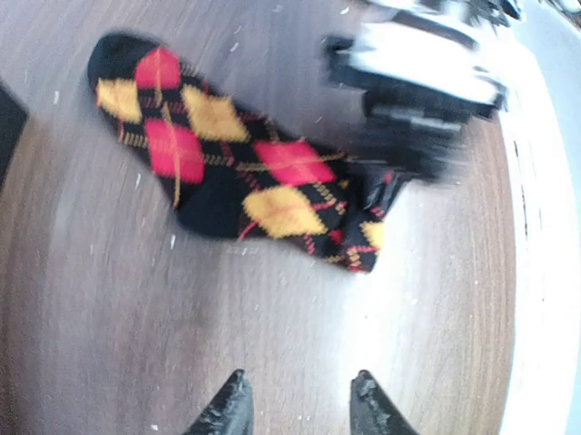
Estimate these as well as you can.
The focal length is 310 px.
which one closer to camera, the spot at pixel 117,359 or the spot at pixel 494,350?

The spot at pixel 117,359

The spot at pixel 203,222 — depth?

0.184 m

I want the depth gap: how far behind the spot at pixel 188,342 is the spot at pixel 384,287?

0.033 m

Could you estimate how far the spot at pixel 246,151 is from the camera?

0.196 m

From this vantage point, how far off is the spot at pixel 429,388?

0.193 m

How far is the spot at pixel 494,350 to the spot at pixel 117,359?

0.286 m

